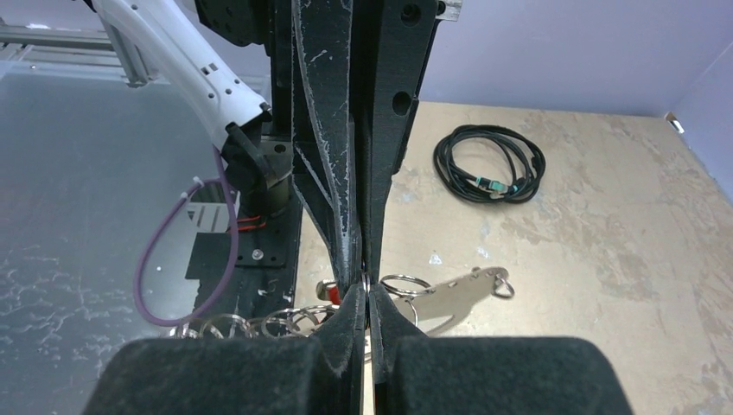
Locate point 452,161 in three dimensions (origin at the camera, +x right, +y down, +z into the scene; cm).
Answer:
(12.3, -8.0, 58.7)

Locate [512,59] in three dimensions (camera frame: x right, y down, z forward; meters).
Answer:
(0.250, -0.277, 0.673)

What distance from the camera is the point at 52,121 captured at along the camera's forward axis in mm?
572

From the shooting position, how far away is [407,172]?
1.932ft

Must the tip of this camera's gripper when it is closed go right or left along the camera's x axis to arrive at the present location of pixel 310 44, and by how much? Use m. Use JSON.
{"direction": "left", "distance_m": 0.021}

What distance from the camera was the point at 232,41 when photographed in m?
0.271

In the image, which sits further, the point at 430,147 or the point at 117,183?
the point at 430,147

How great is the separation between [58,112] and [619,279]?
34.38 inches

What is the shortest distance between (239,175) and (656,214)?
2.056ft

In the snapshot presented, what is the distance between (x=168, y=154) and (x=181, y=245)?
167 mm

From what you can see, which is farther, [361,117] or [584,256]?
[584,256]

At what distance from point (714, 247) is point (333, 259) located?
2.197 feet

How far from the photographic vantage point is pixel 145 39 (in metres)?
0.381

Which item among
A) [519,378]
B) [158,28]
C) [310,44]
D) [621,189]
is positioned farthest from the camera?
[621,189]

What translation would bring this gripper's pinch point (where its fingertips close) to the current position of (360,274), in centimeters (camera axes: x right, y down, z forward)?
(-0.3, -0.1, 0.7)

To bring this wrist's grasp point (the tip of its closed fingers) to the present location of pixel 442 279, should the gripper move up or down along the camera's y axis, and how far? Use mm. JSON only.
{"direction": "down", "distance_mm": 60}

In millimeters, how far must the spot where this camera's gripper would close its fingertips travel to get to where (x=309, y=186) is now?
65

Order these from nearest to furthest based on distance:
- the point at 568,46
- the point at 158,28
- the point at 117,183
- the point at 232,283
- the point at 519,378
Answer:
the point at 519,378
the point at 158,28
the point at 232,283
the point at 117,183
the point at 568,46

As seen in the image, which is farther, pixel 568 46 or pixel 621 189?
pixel 568 46

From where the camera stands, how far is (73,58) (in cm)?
66.3

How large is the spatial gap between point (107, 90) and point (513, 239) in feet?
2.295

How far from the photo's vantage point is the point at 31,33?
67.8 centimetres

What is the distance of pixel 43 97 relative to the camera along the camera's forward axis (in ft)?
1.973

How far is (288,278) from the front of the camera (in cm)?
46.1

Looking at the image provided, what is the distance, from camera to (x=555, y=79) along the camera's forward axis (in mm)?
710

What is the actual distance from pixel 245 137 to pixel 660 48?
745mm

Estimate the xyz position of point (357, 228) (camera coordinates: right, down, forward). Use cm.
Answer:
(-0.7, 0.7, 15.5)
